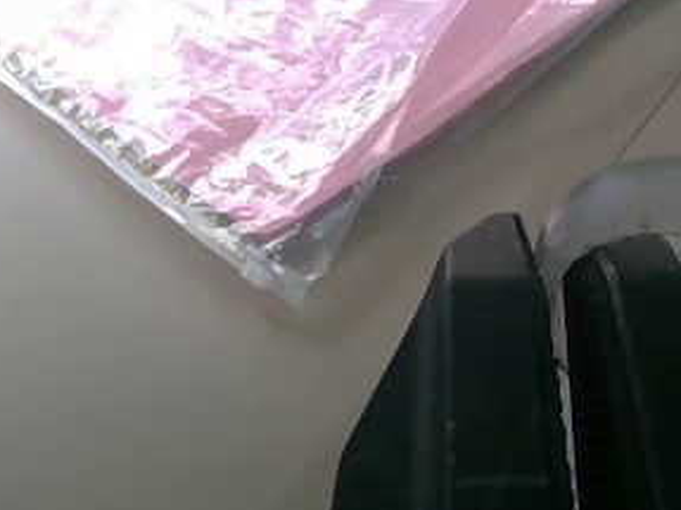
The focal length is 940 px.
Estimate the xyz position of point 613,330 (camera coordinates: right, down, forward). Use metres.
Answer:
(0.021, 0.006, 0.073)

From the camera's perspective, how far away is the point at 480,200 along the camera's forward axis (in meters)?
0.392

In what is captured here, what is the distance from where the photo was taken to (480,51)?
1.429 feet

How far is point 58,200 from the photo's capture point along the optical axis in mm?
439

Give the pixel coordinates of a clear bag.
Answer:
[335,8]

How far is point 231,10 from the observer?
0.499m

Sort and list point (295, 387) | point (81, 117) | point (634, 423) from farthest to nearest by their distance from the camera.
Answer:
point (81, 117)
point (295, 387)
point (634, 423)

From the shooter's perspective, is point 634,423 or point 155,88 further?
point 155,88

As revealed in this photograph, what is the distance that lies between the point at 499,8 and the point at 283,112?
120mm

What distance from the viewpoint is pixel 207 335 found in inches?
14.53

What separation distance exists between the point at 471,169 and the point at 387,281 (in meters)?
0.069

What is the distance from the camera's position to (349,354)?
0.350 m

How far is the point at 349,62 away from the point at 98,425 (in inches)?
7.92

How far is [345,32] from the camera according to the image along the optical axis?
1.528ft

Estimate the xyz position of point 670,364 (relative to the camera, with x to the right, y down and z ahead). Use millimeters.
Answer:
(25, 8, 69)

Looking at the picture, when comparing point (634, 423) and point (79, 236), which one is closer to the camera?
point (634, 423)

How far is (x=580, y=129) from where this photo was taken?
0.412m

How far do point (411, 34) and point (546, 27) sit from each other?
66mm
